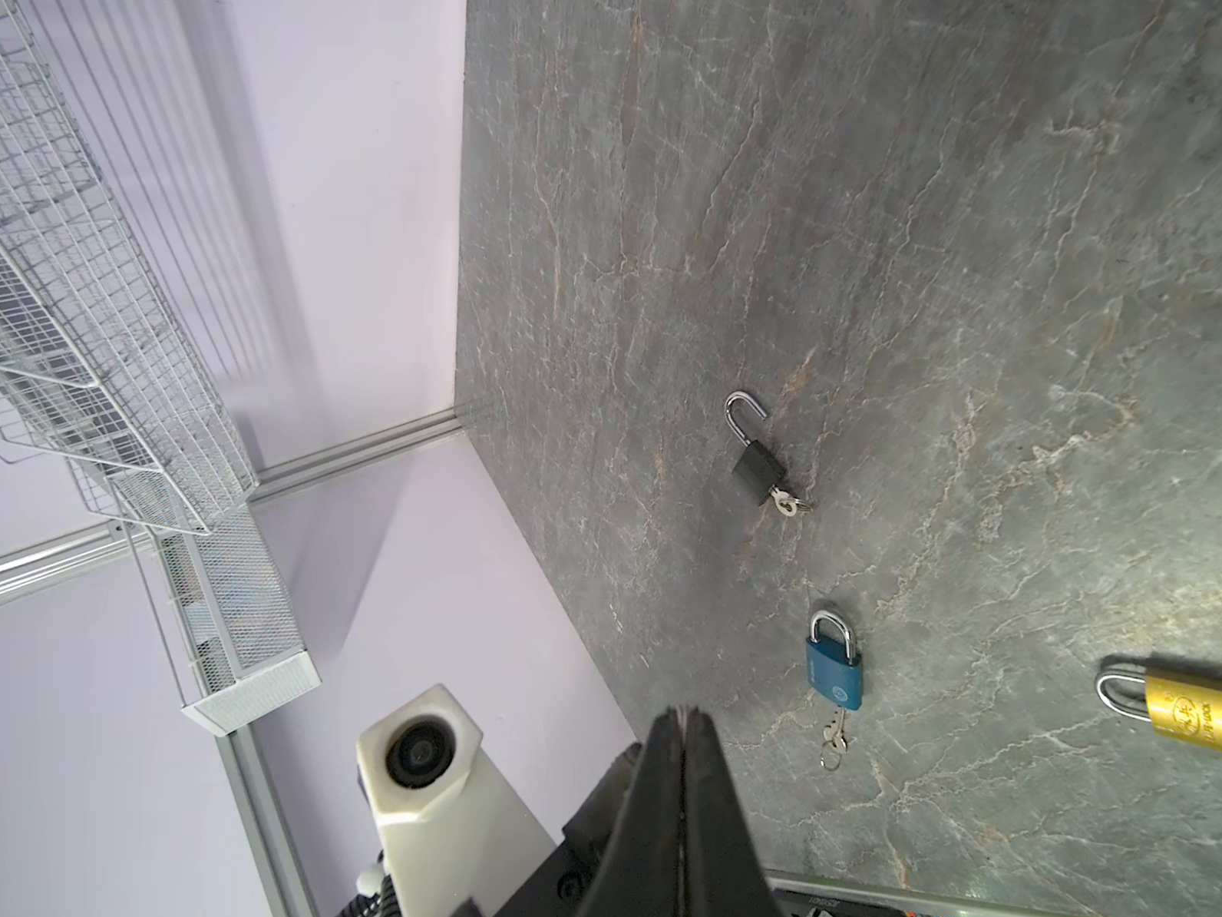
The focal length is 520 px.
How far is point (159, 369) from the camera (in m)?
0.391
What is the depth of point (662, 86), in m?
0.299
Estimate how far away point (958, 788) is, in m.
0.304
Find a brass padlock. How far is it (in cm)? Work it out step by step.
Pixel: (1187, 705)
Opposite edges: (1162, 734), (1179, 673)
Span in the image = sqrt((1179 - 1162)^2 + (734 - 673)^2) = 63 px
Real span ≈ 2.5 cm
Depth = focal length * real span / span in the image = 520 * 2.5 / 63 = 20.6 cm
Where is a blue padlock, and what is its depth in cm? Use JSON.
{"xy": [834, 660], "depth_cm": 32.7}
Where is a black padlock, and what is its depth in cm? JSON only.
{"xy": [757, 468], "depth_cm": 32.9}
